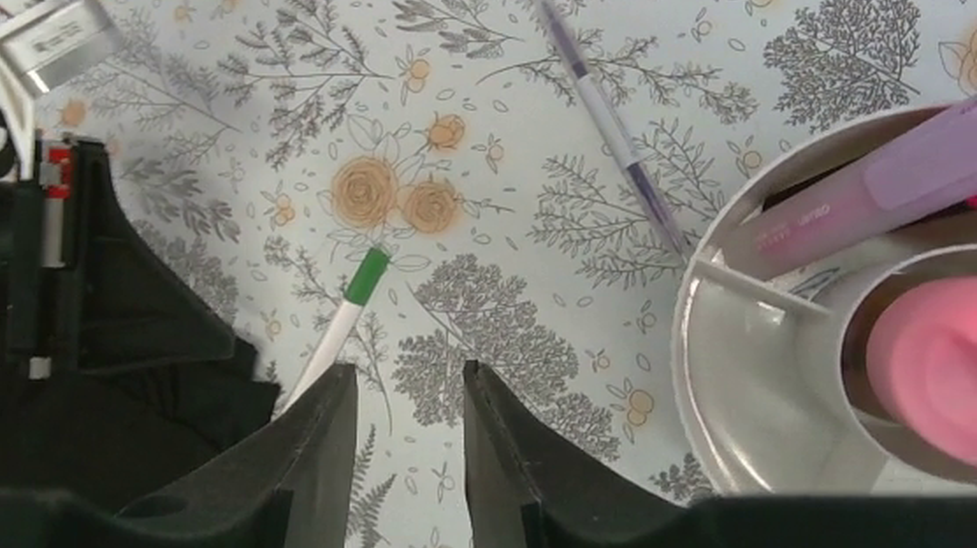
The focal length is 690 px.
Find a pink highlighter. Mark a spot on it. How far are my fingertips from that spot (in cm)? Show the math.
Where the fingertips would meet: at (408, 379), depth ~ 14.9 cm
Pink highlighter: at (916, 176), depth ~ 18.4 cm
Forward = object depth - fingertip depth = 18.4 - 14.9 = 3.5 cm
Right of the fingertips ~ 13.7 cm
Down from the fingertips ~ -5.0 cm
Total distance = sqrt(forward**2 + right**2 + down**2) = sqrt(3.5**2 + 13.7**2 + (-5.0)**2) = 15.0 cm
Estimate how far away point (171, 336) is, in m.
0.333
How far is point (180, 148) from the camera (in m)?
0.429
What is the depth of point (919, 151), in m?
0.181
